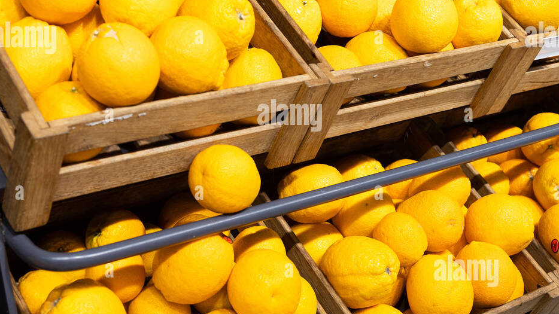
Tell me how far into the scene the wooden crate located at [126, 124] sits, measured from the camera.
106.8 cm
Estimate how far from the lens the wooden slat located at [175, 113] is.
109.6 cm
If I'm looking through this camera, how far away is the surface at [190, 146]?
114.6 cm
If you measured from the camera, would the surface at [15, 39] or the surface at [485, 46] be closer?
the surface at [15, 39]
